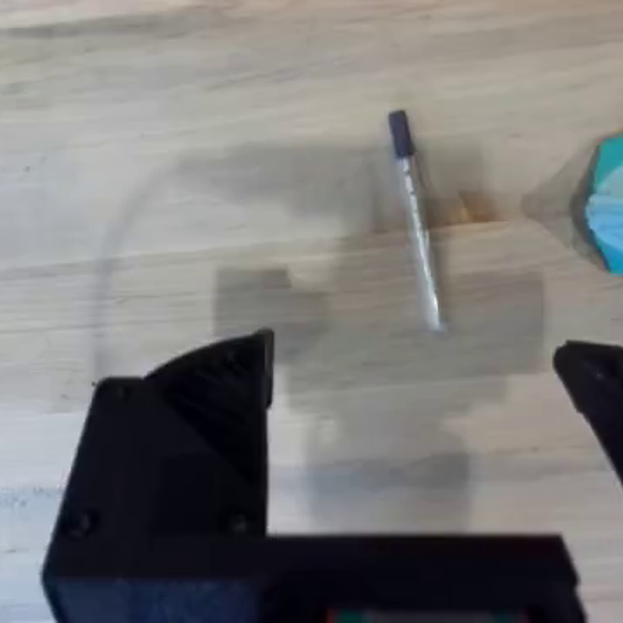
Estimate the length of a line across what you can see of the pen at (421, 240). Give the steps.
Physical size ≈ 12.6 cm
Endpoints: (398, 111), (438, 330)
Apparent size = √((438 - 398)² + (330 - 111)²) = 223 px
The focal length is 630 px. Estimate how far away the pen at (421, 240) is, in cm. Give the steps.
Depth = focal length × physical size / apparent size = 630 × 12.6 / 223 = 35.6 cm
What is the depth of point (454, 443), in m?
0.378
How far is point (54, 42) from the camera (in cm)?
35.8
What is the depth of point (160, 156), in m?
0.363
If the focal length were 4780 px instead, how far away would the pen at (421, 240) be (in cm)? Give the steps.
Depth = focal length × physical size / apparent size = 4780 × 12.6 / 223 = 270.1 cm
